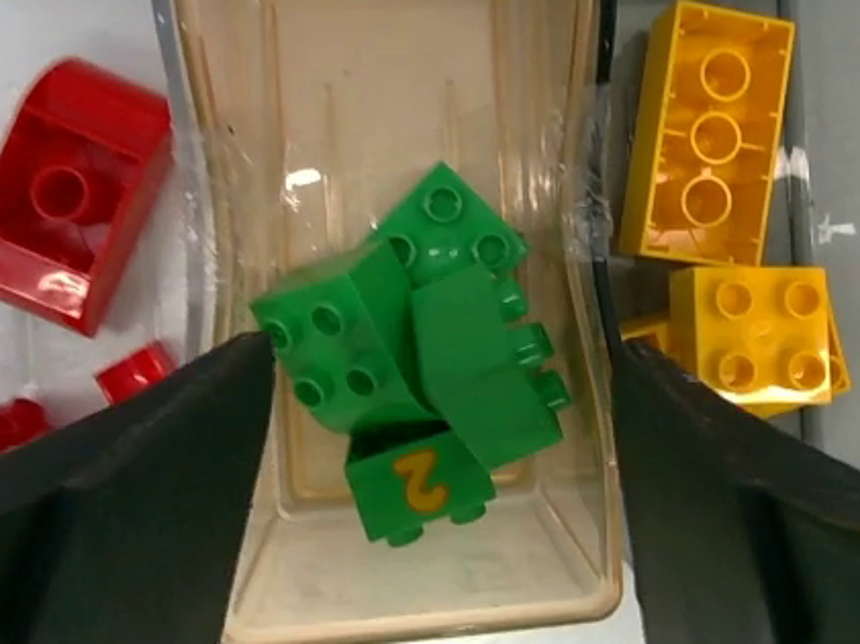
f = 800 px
<question>If the arm carries something sideways from the green brick located at (413, 475) to the red lego located at (80, 166), which direction does it move across the picture, right or left?</question>
<answer>left</answer>
<question>If the photo were rotated 360 degrees, which side would the red lego located at (80, 166) end up on, right or left?</question>
<answer>left</answer>
